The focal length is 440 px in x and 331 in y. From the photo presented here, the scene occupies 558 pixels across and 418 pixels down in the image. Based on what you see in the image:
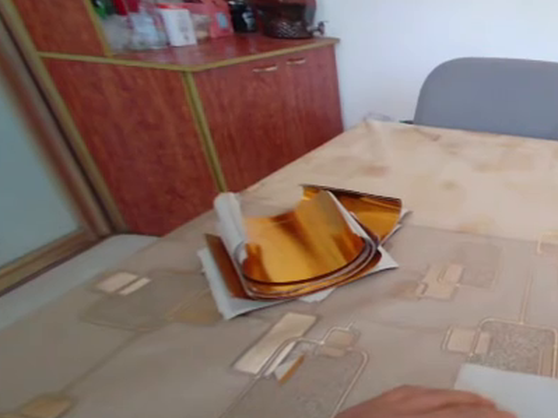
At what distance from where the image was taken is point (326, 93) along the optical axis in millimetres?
1941

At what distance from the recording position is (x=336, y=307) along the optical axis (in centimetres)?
41.1

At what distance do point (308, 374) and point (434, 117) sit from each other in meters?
0.672

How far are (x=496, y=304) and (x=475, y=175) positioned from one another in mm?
304

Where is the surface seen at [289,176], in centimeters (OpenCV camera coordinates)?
(1.2, -6.0, 68.4)

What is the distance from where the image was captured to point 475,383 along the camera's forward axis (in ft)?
1.001

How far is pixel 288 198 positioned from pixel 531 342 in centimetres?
39.3

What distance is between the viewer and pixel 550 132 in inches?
29.95

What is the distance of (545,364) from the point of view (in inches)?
11.94

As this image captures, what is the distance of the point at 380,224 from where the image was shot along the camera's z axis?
0.510 metres

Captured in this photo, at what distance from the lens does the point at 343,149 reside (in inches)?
29.80

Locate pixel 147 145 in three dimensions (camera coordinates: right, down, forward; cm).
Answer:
(-34.2, -25.4, 159.2)

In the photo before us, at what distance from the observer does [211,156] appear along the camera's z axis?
58.63 inches

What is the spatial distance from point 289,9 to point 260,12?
0.444 ft

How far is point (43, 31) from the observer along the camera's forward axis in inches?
56.78

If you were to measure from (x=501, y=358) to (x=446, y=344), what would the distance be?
0.045 meters

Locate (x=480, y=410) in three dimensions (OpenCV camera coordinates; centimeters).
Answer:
(11.2, 16.3, 26.0)
